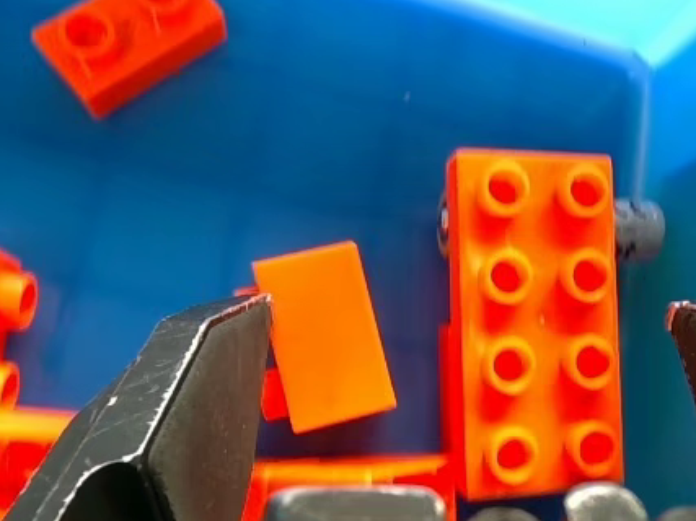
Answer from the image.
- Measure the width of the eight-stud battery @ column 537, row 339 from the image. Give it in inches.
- I'd estimate 1.4 in.
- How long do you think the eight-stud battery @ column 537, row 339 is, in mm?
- 68 mm or so.
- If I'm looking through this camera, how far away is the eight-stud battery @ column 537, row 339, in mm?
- 126 mm, roughly.
